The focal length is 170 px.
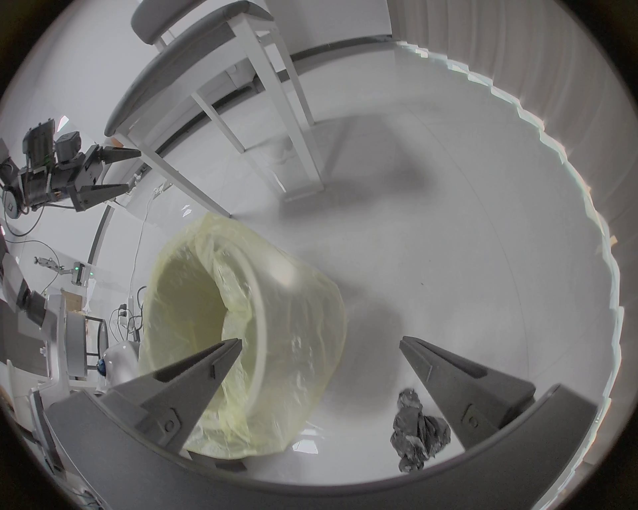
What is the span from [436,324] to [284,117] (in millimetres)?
490

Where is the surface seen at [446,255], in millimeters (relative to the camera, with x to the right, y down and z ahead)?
(274, 2, 317)

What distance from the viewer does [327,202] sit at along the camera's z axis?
445 millimetres

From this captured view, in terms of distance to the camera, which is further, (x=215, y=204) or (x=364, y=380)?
(x=215, y=204)

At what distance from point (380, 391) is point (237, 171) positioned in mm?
843

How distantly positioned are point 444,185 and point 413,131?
244mm

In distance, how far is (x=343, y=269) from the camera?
1.233 ft

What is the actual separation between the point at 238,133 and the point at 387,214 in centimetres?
91.1

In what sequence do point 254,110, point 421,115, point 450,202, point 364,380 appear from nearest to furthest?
point 364,380, point 450,202, point 421,115, point 254,110

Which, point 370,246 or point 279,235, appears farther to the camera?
point 279,235

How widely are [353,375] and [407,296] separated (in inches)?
7.56

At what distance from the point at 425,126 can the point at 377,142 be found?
0.664ft

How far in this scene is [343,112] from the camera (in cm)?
57.4

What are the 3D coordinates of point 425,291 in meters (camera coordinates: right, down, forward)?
(0.216, 0.073, 0.311)

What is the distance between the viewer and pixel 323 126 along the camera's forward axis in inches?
22.48

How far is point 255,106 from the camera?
87.3cm

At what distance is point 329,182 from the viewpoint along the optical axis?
0.466 m

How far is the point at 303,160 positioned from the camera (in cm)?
36.2

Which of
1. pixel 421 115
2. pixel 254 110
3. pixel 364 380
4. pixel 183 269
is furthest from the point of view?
pixel 254 110

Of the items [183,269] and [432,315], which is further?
[432,315]

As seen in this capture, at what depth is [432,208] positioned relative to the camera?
14.08 inches

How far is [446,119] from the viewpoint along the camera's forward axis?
43.1cm

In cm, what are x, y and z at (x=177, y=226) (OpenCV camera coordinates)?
(-64.9, -13.2, 64.9)
